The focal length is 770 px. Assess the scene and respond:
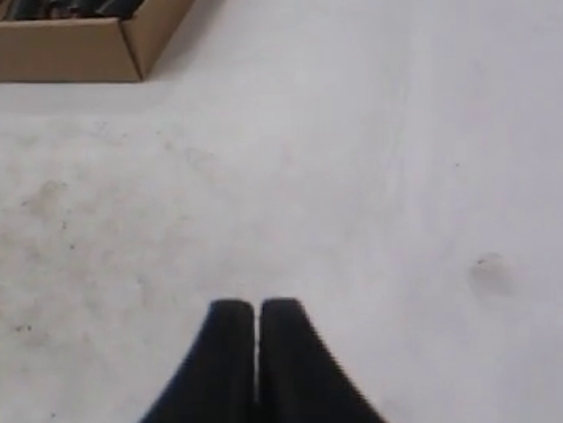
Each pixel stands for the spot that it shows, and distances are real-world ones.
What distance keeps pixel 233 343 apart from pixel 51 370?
209 mm

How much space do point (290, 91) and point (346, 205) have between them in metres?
0.088

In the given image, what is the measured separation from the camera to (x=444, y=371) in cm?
26.3

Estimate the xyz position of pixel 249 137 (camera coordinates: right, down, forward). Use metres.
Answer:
(-0.015, -0.035, 0.365)

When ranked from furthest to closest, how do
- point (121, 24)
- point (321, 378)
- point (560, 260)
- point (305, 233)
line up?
point (121, 24) → point (305, 233) → point (560, 260) → point (321, 378)

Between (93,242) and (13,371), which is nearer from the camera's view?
(13,371)

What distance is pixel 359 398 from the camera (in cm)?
9.0

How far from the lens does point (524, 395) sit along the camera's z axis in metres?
0.252

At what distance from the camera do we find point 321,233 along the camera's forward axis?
31.5 cm

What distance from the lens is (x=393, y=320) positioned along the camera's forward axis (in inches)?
11.04

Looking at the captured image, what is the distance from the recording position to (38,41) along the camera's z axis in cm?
41.4

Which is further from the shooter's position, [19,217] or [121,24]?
[121,24]

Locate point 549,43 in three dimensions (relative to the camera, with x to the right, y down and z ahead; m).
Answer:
(0.131, -0.082, 0.377)

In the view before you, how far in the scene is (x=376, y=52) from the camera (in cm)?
39.7

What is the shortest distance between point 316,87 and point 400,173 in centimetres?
7.7

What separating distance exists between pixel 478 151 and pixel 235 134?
11.3 cm

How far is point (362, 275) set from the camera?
296 millimetres

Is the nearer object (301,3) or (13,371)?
(13,371)

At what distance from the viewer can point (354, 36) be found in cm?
40.9

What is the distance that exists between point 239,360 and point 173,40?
0.368 m

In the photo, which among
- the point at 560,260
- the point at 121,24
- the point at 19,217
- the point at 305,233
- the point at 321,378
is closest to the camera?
the point at 321,378

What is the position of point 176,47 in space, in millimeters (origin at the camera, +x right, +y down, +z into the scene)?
(-60, -93, 433)
